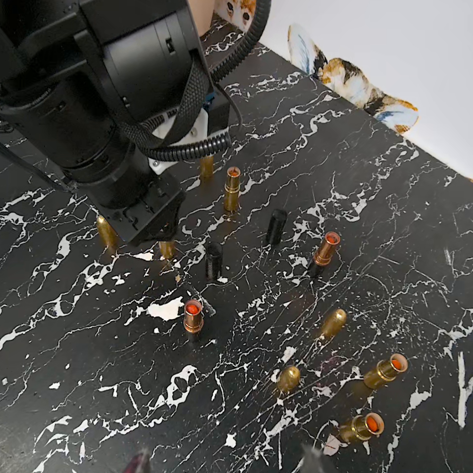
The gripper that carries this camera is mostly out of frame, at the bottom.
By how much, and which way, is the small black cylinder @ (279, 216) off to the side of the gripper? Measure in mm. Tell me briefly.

Close to 56 mm to the right.

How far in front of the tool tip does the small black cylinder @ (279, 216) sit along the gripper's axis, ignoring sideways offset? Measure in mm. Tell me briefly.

332 mm or so.

